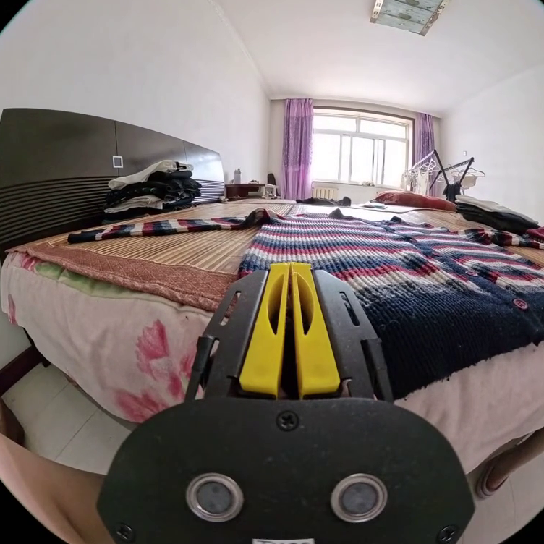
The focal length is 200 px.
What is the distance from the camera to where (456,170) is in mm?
2536

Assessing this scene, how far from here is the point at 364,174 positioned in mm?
4188

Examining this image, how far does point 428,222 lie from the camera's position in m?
0.735

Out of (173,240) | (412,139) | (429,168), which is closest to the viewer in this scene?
(173,240)

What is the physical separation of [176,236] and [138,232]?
107 millimetres

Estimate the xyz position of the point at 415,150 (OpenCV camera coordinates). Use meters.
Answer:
(3.260, -2.783, 3.414)

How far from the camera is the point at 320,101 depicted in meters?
3.627

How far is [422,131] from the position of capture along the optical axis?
318.9cm

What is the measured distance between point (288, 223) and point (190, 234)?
0.854ft

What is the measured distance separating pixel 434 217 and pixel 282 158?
13.800ft

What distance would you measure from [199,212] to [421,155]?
5.113 metres

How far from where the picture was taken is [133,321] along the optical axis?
183 mm

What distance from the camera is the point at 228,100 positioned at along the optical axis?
7.501 ft

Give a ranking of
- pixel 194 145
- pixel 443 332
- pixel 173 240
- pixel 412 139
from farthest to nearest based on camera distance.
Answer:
pixel 412 139 → pixel 194 145 → pixel 173 240 → pixel 443 332

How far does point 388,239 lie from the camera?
0.396 metres

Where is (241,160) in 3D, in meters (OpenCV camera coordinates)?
(-0.532, -1.838, 3.072)

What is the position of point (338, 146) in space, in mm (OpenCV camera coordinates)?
(1548, -2955, 4080)

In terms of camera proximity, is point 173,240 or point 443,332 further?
point 173,240

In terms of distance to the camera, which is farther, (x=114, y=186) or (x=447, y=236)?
(x=114, y=186)

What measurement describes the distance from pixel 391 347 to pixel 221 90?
327.8 cm

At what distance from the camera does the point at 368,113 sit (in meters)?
3.475

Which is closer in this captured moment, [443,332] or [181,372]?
[443,332]

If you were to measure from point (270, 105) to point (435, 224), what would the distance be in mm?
5008
